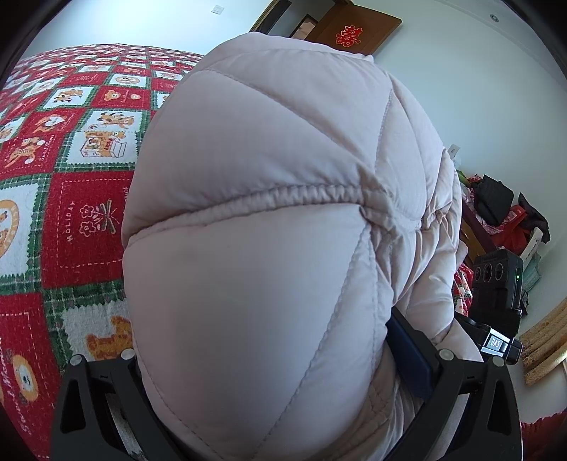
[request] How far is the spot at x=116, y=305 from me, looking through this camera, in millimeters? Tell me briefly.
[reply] The z-distance from the camera to the spot at x=116, y=305 is 204 millimeters.
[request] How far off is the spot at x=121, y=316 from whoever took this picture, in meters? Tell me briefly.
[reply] Relative to the camera, the spot at x=121, y=316 sits at a depth of 0.200 meters.
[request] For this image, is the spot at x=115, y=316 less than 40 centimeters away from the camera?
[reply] yes
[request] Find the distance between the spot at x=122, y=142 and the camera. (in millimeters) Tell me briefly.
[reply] The camera is separated from the spot at x=122, y=142 by 344 millimeters.
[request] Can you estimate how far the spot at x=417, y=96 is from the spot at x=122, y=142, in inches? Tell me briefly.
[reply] Measured point to point, the spot at x=122, y=142 and the spot at x=417, y=96 are 85.9 inches apart.
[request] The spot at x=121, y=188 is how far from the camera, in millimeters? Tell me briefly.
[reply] The distance between the lens and the spot at x=121, y=188 is 296 millimeters.
